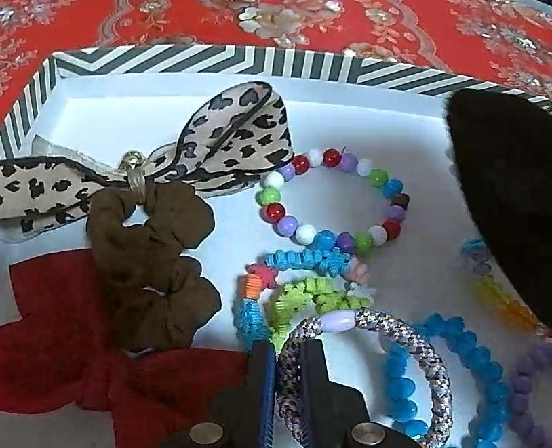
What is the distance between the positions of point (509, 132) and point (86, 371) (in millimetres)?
175

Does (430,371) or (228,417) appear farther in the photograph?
(430,371)

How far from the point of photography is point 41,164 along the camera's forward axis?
0.508ft

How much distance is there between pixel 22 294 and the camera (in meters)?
0.140

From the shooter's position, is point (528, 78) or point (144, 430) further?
point (528, 78)

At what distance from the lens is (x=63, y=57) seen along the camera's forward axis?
0.207 metres

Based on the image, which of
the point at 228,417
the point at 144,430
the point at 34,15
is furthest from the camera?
the point at 34,15

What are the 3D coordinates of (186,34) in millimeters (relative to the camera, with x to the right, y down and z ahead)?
(-69, -145, 291)

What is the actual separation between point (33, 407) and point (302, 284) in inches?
4.47

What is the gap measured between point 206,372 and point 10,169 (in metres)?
0.112

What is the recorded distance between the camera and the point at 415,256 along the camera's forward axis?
7.56 inches

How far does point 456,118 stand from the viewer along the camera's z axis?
0.150 meters

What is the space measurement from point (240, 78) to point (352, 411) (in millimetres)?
197

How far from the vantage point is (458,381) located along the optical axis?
0.158 meters

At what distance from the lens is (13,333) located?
12.6 cm

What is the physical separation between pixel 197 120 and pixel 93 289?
0.080 metres

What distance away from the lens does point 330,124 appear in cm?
23.7

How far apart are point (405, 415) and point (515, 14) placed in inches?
20.11

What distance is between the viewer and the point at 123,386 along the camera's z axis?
0.416 ft

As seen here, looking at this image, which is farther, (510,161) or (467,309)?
(467,309)

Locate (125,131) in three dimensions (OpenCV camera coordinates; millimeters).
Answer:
(-84, -52, 219)

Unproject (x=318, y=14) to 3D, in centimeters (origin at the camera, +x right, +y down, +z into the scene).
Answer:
(3.5, -18.2, 32.9)

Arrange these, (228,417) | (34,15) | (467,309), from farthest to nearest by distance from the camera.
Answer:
(34,15)
(467,309)
(228,417)
